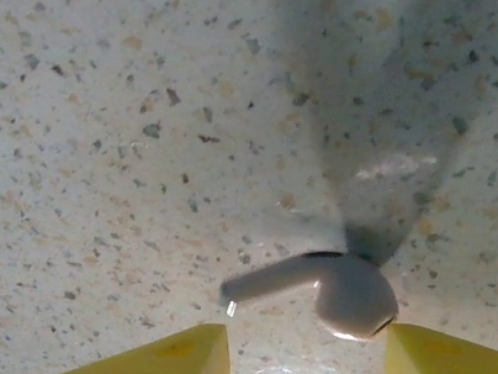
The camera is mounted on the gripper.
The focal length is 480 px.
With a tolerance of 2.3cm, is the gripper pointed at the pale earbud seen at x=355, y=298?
yes
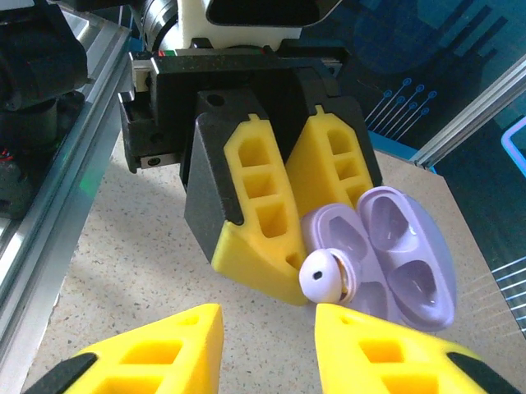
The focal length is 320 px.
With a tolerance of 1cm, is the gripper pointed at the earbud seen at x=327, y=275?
no
